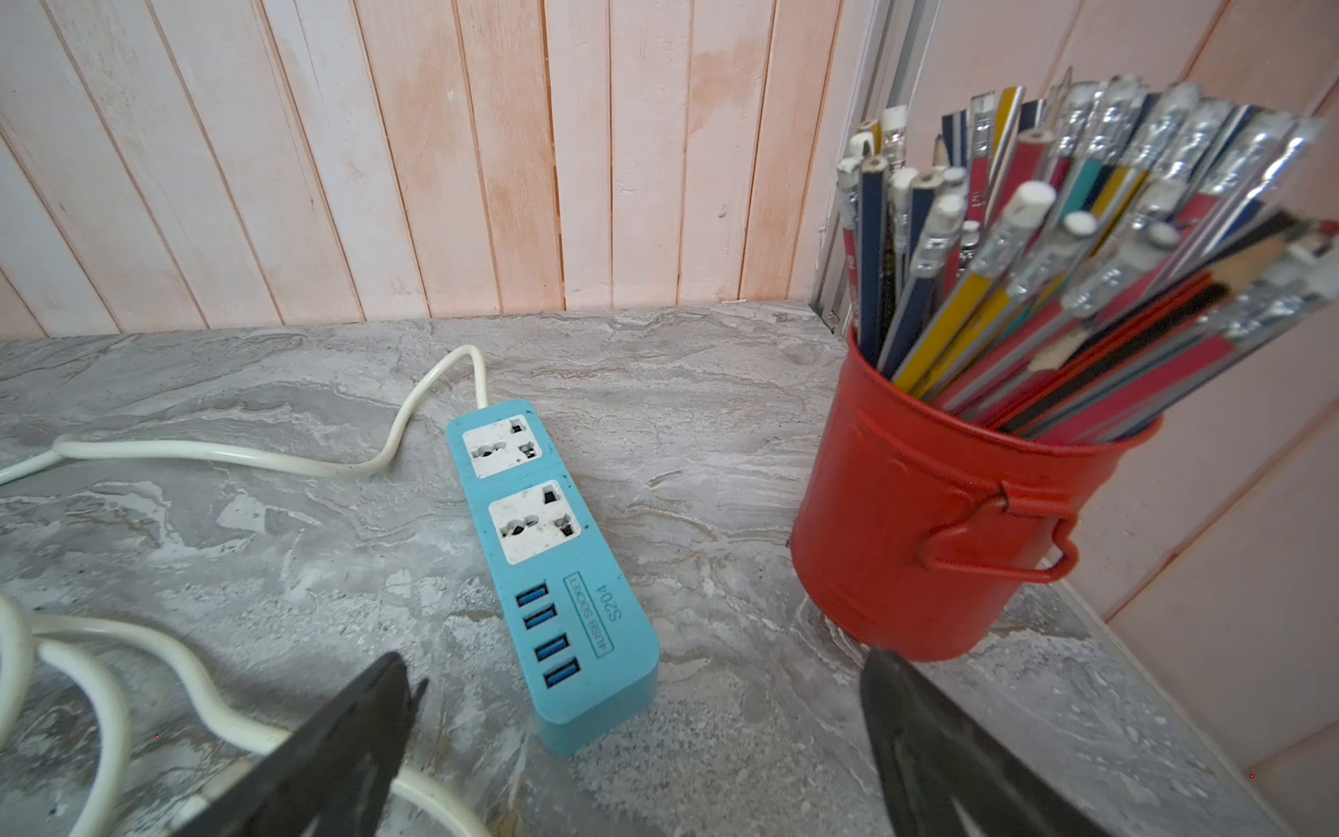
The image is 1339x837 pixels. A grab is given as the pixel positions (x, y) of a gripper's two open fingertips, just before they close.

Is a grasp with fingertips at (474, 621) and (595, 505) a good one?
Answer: Yes

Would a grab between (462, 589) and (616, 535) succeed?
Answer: Yes

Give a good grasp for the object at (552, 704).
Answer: [[467, 589], [606, 528]]

